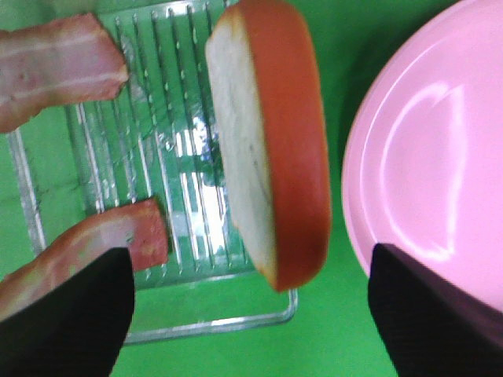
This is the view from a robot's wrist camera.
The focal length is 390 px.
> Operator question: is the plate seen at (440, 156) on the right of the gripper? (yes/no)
yes
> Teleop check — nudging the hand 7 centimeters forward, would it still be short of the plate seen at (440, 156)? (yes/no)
yes
